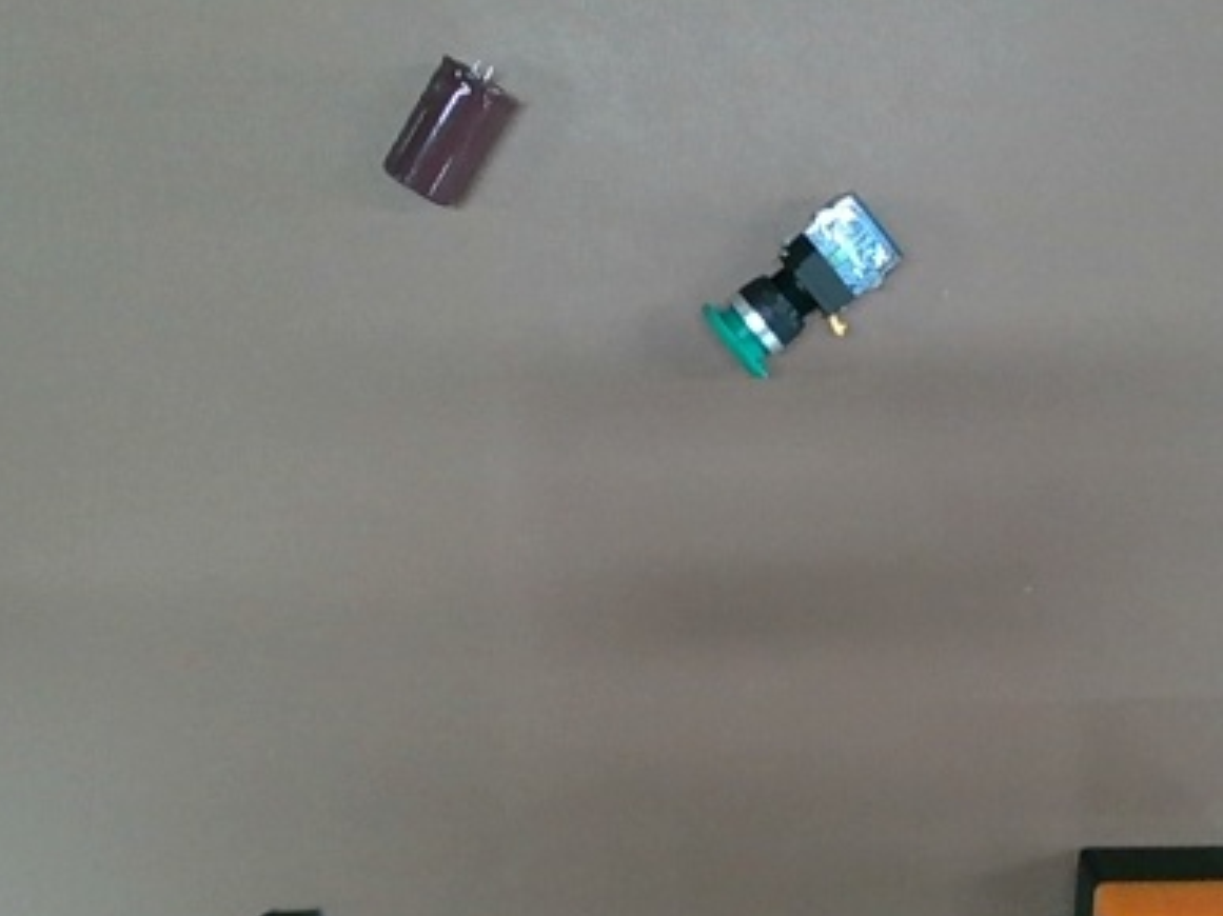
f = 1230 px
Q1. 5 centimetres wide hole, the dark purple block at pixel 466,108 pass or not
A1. yes

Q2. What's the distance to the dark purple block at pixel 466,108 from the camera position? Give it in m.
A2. approx. 0.471 metres

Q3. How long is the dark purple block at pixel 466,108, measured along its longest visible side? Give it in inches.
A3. approx. 2.1 inches

